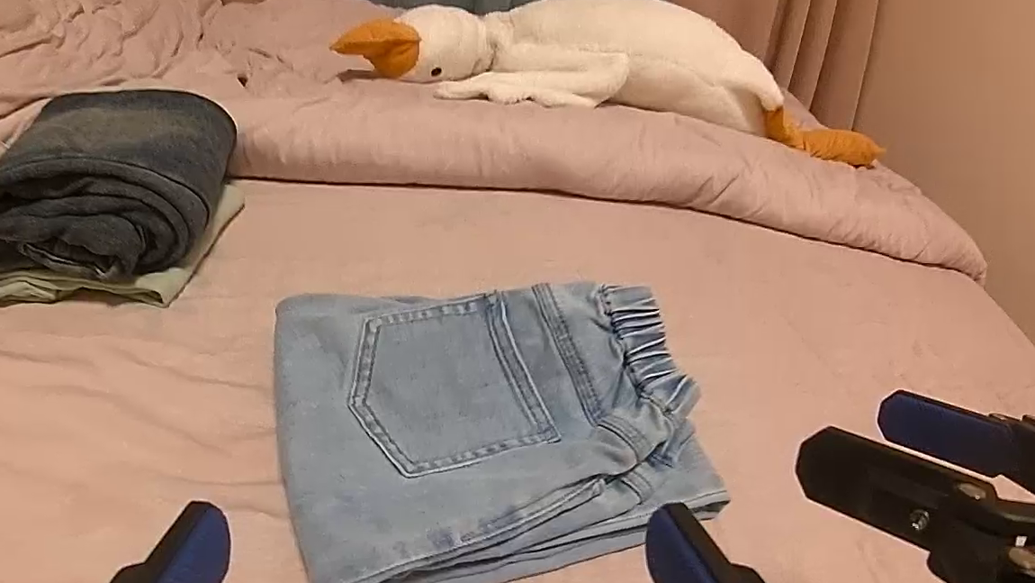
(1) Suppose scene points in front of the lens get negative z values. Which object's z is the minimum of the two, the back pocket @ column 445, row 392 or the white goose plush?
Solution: the white goose plush
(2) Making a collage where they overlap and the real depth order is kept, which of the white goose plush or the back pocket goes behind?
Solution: the white goose plush
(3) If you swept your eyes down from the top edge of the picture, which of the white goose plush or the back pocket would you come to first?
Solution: the white goose plush
